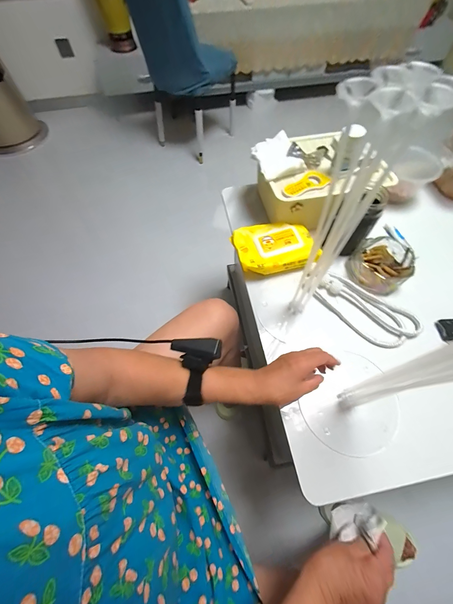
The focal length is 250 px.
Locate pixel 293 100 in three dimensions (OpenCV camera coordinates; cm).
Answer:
(48.9, -147.7, 182.8)

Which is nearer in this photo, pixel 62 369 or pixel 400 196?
pixel 62 369

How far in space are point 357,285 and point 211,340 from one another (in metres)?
0.334

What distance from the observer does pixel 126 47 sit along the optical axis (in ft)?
4.784

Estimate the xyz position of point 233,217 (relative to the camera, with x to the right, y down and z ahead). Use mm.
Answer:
(18, -215, 631)

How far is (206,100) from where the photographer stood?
63.63 inches

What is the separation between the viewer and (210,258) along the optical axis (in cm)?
269.3

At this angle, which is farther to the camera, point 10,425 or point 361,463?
point 361,463

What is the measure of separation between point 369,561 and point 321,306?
365 mm

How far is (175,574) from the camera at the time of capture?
270mm

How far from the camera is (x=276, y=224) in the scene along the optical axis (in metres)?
0.550

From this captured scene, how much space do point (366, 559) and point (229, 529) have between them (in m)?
0.193

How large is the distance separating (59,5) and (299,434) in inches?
94.29

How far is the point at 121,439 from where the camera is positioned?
0.813 feet

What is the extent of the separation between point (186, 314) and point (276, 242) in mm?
243

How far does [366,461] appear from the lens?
39.3cm

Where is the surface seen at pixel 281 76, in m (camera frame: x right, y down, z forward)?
(0.361, -1.473, 1.628)

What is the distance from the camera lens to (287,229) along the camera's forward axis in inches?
21.21

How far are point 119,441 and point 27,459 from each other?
0.284ft

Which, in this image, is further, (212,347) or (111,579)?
(212,347)

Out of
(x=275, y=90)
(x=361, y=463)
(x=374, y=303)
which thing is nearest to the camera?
(x=361, y=463)

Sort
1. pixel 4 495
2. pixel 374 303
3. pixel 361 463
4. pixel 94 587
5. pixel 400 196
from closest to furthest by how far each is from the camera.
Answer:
1. pixel 4 495
2. pixel 94 587
3. pixel 361 463
4. pixel 374 303
5. pixel 400 196

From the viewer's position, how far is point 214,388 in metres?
0.343
